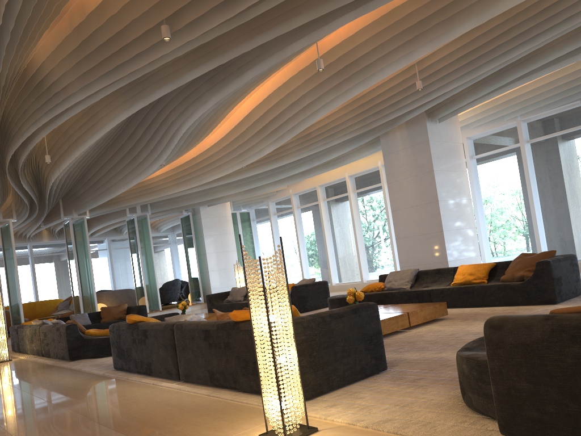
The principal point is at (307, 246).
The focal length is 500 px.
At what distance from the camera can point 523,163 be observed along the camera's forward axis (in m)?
11.3

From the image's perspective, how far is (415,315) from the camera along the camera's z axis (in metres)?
6.10

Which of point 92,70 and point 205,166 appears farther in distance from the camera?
point 205,166

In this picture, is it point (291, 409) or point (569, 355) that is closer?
point (569, 355)

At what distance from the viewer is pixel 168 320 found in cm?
552

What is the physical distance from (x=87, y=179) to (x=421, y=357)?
36.0 ft

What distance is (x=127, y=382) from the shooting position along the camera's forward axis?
5350 millimetres

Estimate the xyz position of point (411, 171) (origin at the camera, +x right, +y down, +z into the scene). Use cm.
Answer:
(220, -160, 1066)

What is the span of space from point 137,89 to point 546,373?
6.47 metres

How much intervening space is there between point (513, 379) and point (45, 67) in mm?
6561

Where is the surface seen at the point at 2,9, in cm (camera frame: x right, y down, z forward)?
(-264, -205, 436)

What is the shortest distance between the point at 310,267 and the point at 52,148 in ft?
31.7

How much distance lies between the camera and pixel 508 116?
11422 mm

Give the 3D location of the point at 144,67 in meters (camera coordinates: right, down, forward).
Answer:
(-1.95, -2.14, 6.00)

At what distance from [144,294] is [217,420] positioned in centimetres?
1361

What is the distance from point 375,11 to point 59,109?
14.4 feet

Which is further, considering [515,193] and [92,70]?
[515,193]

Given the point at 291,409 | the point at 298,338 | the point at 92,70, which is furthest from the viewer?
the point at 92,70

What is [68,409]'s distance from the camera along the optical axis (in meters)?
4.49

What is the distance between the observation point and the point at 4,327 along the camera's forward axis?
31.1 ft

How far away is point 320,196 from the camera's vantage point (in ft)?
54.1

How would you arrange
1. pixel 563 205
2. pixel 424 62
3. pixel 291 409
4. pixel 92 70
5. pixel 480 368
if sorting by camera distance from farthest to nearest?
pixel 563 205
pixel 424 62
pixel 92 70
pixel 291 409
pixel 480 368

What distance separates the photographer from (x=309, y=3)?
5234 millimetres
